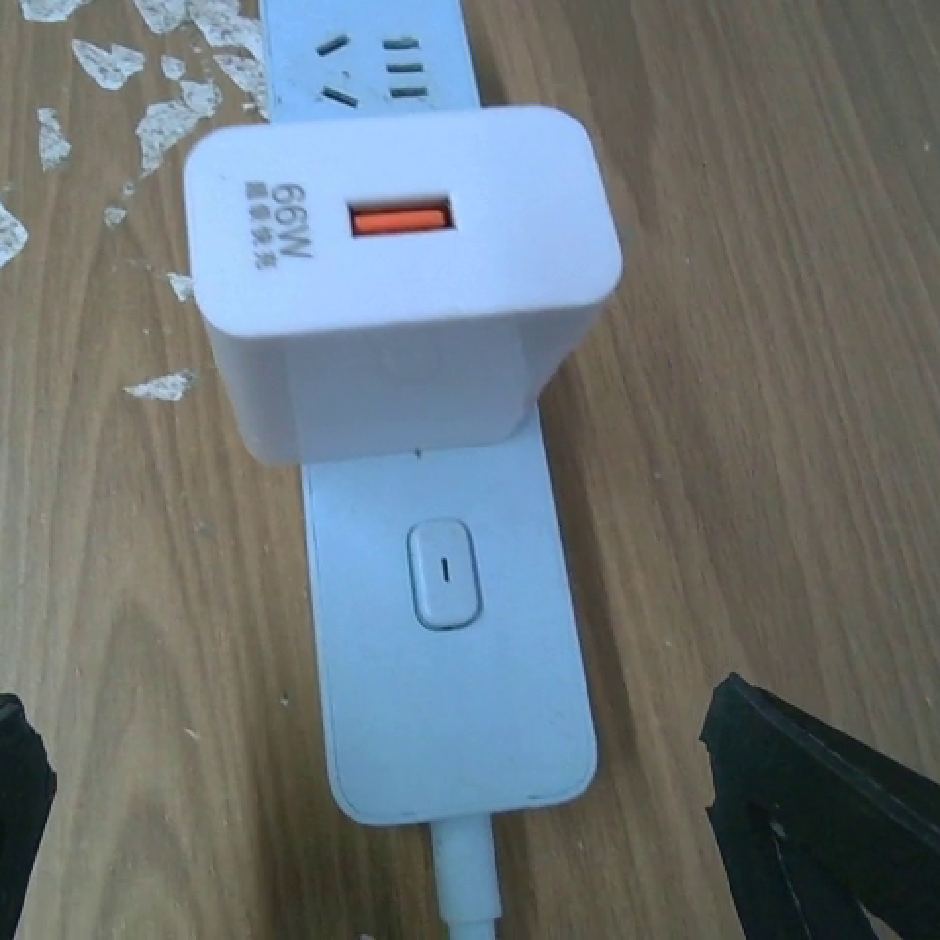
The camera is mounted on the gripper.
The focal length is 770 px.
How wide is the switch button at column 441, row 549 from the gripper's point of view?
Approximately 1.1 centimeters.
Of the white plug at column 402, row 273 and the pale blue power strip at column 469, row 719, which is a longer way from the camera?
The pale blue power strip.
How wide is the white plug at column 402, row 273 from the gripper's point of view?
Approximately 4.9 centimeters.
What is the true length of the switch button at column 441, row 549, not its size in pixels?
Approximately 1.8 centimeters.
